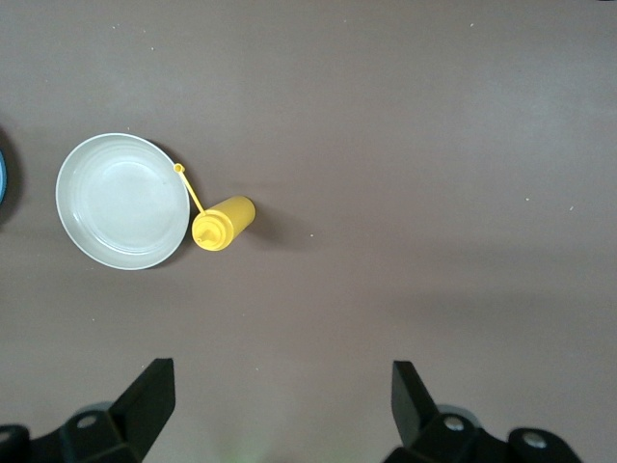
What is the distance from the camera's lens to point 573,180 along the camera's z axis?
1.701 ft

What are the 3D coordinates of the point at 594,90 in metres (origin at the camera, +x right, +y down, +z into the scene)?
(0.378, -0.191, 0.493)

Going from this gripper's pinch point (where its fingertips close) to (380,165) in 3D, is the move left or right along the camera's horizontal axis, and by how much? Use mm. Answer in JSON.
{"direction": "right", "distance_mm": 108}

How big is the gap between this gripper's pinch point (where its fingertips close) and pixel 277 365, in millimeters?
466

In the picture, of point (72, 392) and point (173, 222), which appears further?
point (72, 392)

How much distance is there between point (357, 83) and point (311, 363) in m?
0.427

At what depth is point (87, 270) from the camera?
1.919 ft

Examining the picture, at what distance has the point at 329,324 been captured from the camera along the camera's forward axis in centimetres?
58.2

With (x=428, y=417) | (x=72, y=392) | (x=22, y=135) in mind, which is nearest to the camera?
(x=428, y=417)

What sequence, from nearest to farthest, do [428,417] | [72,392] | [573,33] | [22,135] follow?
1. [428,417]
2. [573,33]
3. [22,135]
4. [72,392]

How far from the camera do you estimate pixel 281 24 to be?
19.47 inches

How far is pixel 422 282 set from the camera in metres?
0.560

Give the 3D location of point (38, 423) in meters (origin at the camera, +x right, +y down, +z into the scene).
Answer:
(-0.479, 0.335, 0.650)

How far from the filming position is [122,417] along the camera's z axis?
0.112 metres

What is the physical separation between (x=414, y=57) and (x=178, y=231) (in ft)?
1.337

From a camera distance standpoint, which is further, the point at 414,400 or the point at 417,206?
the point at 417,206

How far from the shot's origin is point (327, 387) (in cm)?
60.6

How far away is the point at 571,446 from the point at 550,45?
61.7 cm

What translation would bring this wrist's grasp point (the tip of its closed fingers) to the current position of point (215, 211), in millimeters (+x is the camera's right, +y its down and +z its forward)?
(-97, -84, 257)

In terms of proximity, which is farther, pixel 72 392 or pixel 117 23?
pixel 72 392

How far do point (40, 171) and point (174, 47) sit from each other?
27.5 cm

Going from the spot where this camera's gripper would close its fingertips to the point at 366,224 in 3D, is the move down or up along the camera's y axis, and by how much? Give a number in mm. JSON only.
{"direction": "up", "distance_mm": 73}

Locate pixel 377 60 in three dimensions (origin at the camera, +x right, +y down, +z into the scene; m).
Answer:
(0.089, -0.232, 0.498)

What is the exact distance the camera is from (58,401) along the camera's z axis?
0.639 metres

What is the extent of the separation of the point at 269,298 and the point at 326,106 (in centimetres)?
29.5

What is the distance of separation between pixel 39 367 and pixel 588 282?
0.890m

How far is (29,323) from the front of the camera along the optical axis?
2.001 ft
